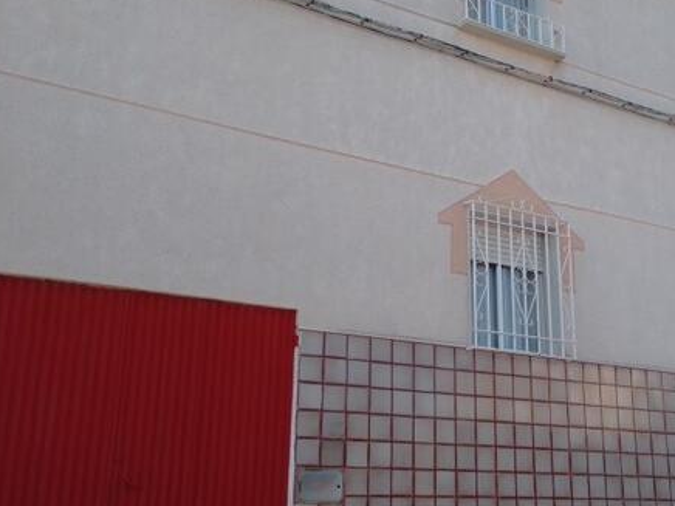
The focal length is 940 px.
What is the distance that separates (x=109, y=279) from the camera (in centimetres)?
593

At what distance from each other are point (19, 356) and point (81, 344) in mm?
350

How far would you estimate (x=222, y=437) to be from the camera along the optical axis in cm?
601

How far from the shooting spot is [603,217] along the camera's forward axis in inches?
317

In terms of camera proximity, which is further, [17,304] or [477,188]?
[477,188]

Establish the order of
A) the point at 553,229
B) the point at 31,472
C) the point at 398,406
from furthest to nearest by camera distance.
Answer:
the point at 553,229, the point at 398,406, the point at 31,472

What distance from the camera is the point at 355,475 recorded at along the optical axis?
6.24 metres

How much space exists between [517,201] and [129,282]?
3.29 meters

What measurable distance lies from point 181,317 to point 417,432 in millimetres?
1815

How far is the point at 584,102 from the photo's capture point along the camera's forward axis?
8.33m

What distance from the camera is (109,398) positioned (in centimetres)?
575

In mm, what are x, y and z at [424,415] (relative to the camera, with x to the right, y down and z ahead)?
(622, 1151, 6601)

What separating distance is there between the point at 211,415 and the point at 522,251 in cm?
300

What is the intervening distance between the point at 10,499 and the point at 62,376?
0.73m

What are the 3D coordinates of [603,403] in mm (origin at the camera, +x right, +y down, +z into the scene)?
(2149, 1218, 7420)

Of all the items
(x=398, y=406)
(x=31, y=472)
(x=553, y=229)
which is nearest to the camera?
(x=31, y=472)

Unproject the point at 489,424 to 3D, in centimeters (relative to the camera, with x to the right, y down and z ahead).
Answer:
(113, 127, 686)

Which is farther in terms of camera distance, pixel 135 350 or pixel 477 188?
pixel 477 188

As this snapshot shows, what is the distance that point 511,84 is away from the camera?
797cm

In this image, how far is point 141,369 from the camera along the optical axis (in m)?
5.88

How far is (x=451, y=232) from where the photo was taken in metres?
7.27

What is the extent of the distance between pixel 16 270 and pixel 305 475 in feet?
7.17
